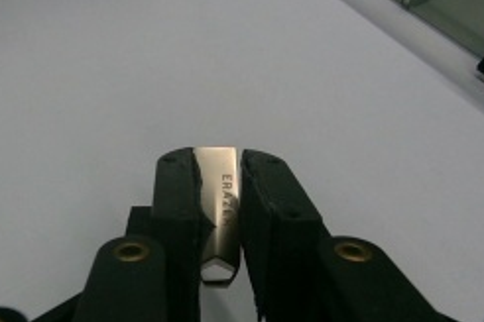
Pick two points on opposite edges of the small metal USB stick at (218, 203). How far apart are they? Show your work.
True size ≈ 3.1 cm
Endpoints: (215, 148), (223, 286)
Apparent size = √((223 - 215)² + (286 - 148)²) = 138 px
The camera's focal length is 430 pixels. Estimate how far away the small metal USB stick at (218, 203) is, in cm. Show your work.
Depth = focal length · true size / apparent size = 430 · 3.1 / 138 = 9.7 cm
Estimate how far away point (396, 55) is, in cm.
18.3
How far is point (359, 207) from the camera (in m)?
0.140
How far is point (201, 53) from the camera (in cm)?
18.2
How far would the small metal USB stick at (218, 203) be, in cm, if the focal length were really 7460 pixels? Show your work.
Depth = focal length · true size / apparent size = 7460 · 3.1 / 138 = 167.6 cm
